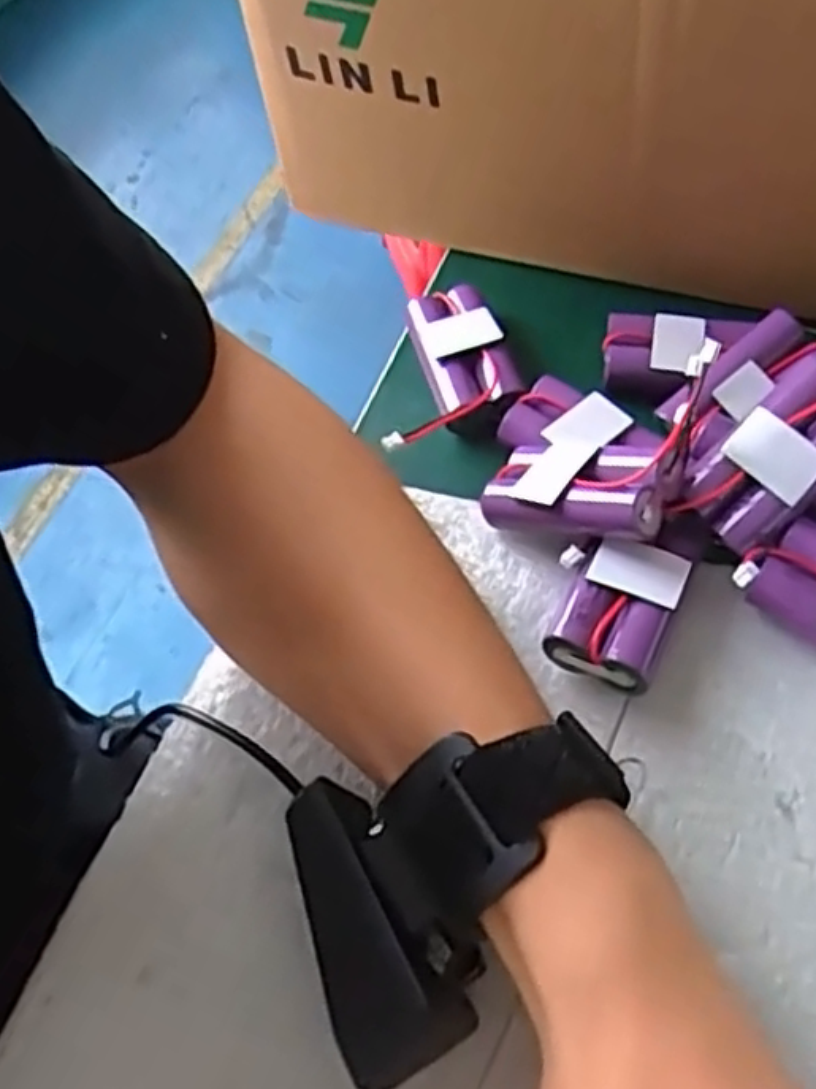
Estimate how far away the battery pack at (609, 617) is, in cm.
31.1
